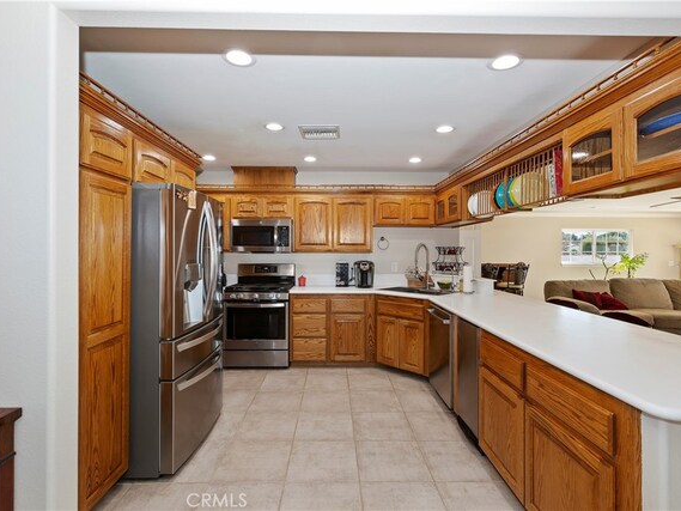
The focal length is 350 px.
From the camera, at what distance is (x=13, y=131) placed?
1.10 metres

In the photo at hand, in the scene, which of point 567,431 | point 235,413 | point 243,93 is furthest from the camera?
point 235,413

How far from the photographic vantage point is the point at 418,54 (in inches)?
74.8

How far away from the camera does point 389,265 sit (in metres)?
4.75

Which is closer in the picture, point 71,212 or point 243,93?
point 71,212

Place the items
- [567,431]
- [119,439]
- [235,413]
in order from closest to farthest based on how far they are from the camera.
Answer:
[567,431], [119,439], [235,413]

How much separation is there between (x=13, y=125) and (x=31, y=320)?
2.06ft

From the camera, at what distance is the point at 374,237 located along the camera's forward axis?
4.75 meters

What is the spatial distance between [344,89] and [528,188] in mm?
1475

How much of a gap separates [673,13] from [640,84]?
1.25 ft

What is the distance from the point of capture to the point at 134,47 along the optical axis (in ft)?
6.02

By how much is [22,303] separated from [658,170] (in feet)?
7.95

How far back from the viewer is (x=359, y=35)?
1.73 m

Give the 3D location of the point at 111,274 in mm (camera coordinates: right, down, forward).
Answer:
(-1186, 100, 1798)

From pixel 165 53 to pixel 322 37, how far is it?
86 cm

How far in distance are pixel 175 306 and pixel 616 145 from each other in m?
2.44

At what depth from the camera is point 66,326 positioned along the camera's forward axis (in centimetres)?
118

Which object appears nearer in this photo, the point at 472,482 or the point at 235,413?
the point at 472,482

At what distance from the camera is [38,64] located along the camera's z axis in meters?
1.11

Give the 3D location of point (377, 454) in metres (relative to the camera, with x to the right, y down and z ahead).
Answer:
(0.24, 1.32, 2.34)

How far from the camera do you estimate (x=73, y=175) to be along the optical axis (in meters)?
1.22

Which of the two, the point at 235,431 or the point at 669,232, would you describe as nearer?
the point at 235,431

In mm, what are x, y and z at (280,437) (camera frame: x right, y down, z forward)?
(-436, 1320, 2543)
